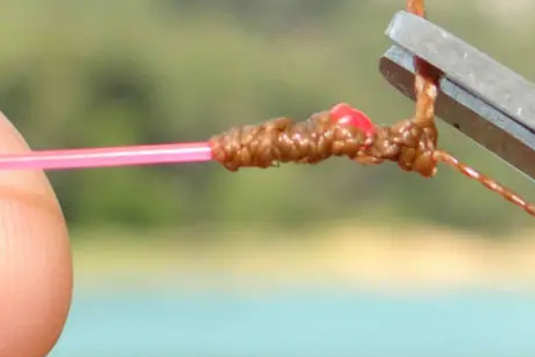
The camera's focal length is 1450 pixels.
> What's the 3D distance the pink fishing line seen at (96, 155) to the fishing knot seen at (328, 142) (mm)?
13 mm
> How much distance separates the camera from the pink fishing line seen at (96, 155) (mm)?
83 mm
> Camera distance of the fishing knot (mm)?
83 mm
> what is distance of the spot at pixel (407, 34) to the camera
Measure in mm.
77 mm
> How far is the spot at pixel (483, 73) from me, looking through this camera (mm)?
77 mm
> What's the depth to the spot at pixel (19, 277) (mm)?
85 mm
